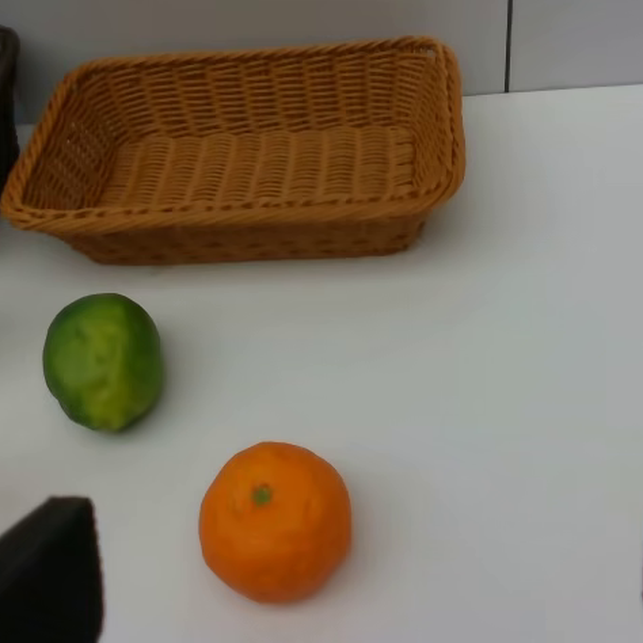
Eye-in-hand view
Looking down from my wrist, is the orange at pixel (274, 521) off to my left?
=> Yes
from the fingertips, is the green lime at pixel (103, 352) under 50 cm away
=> Yes
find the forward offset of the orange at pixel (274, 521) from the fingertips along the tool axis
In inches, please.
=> 7.9 in
